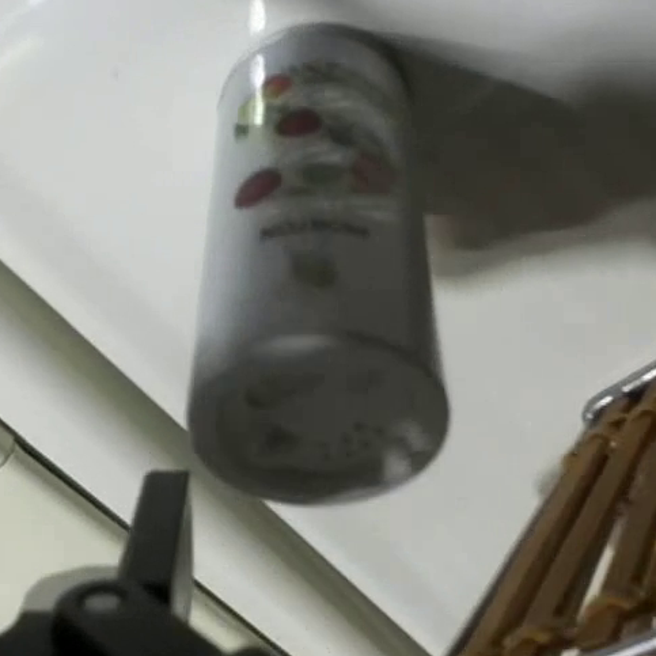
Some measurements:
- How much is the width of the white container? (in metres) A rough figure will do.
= 0.04
